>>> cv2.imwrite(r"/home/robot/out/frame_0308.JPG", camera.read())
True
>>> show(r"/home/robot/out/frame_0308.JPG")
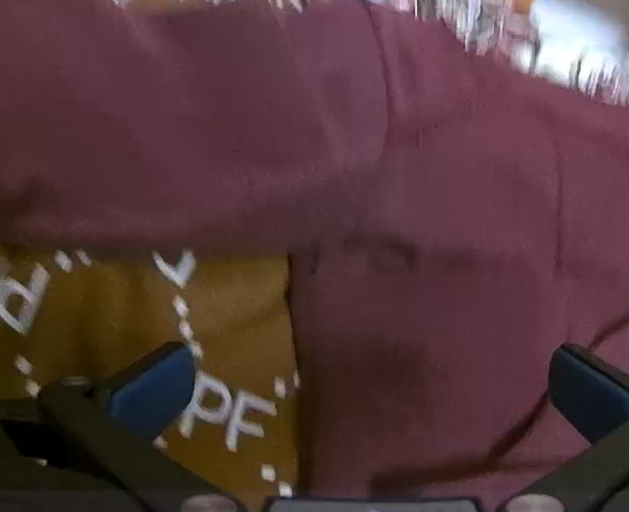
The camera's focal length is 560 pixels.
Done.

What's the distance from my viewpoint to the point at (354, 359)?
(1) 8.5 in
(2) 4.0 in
1
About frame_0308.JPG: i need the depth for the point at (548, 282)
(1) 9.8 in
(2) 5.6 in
1
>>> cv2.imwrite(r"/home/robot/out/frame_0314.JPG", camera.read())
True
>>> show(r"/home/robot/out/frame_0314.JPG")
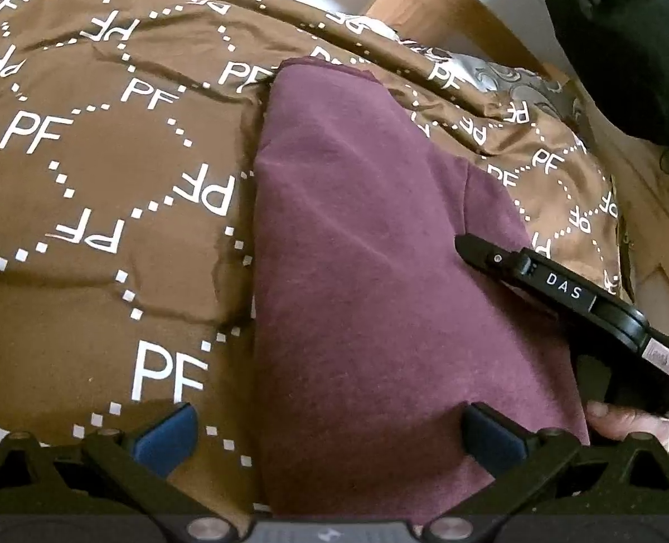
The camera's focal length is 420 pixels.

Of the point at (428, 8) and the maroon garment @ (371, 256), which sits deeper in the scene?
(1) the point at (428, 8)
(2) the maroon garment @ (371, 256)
1
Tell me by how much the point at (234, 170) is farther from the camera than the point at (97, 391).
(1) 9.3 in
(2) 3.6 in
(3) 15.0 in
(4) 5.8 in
2
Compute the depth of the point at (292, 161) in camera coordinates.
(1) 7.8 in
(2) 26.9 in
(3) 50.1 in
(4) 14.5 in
1
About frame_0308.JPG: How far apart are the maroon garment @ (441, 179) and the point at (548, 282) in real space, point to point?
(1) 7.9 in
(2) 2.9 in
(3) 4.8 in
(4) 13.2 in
2
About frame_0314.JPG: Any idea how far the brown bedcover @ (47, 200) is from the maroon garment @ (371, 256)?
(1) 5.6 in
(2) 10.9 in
1
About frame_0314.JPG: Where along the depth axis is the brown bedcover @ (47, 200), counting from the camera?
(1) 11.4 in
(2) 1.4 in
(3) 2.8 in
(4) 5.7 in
4
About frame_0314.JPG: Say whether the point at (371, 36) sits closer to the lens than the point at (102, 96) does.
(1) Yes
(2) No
2
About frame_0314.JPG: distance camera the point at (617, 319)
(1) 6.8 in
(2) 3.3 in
1
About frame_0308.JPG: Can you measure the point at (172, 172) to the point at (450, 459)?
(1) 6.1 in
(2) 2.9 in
1
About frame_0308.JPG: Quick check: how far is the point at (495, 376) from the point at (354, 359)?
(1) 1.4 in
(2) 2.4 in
2
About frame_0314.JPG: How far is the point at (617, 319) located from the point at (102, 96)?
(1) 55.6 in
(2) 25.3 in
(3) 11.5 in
3
